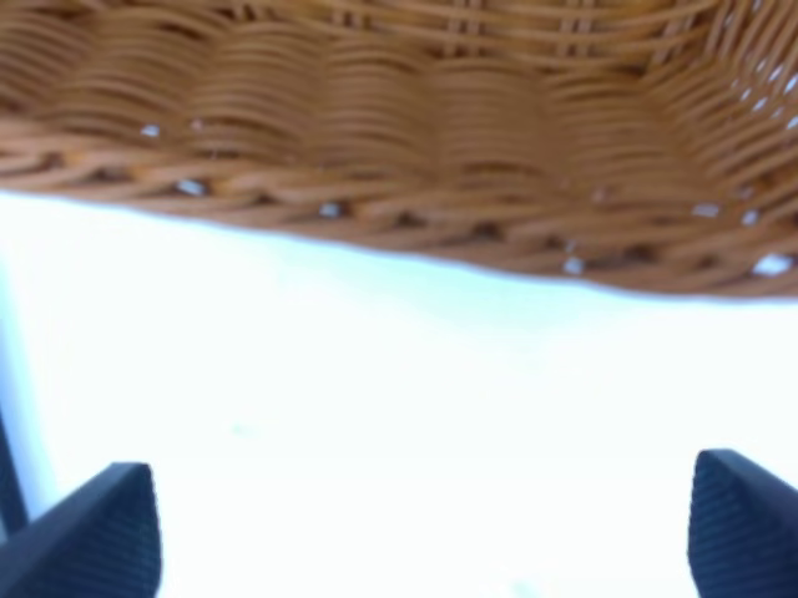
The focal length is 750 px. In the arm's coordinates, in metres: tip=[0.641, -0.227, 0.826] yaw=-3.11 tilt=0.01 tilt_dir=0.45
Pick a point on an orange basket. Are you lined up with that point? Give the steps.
Orange basket: pixel (605, 142)
Going straight down, the gripper lands at: (415, 268)
Offset right in the image ≈ 0.044 m
Offset up in the image ≈ 0.041 m
Image right, in the arm's axes = (cos(yaw), sin(yaw)) = (cos(-3.11), sin(-3.11)) = (-1.000, -0.032)
Image up, in the arm's axes = (-sin(yaw), cos(yaw)) = (0.032, -1.000)
Move = offset right · image right + offset up · image up = 0.044 · (-1.000, -0.032) + 0.041 · (0.032, -1.000) = (-0.043, -0.042) m
Goal = tip + move = (0.641, -0.227) + (-0.043, -0.042) = (0.598, -0.269) m
Length of the move = √((-0.043)² + (-0.042)²) = 0.060 m
Lined up (within 0.02 m)? 0.060 ≥ 0.02, so no
